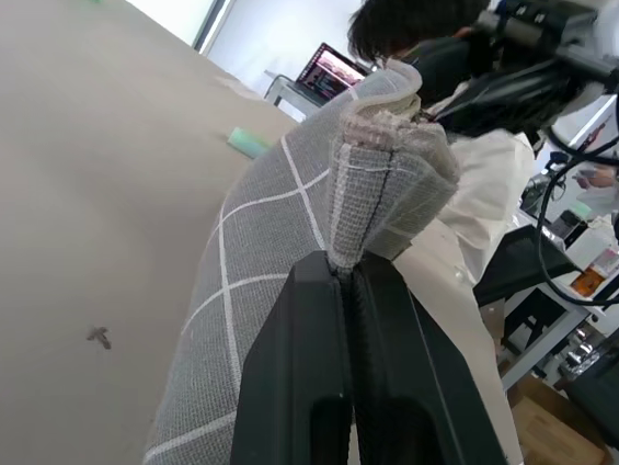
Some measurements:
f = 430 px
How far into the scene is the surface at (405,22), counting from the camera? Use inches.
30.9 inches

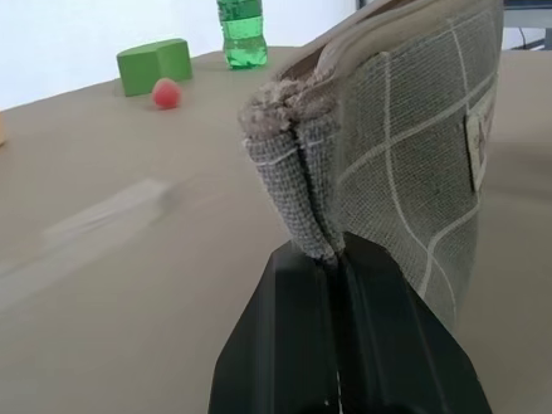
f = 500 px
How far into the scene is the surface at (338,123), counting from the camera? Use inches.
2.9 inches

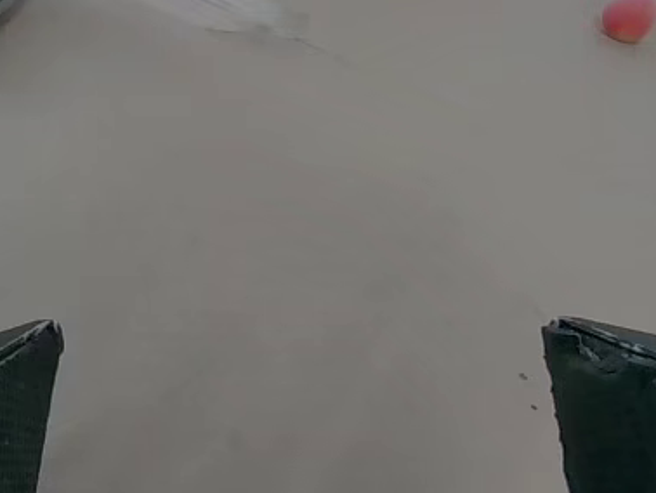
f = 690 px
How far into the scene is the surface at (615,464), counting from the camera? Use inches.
3.3 inches

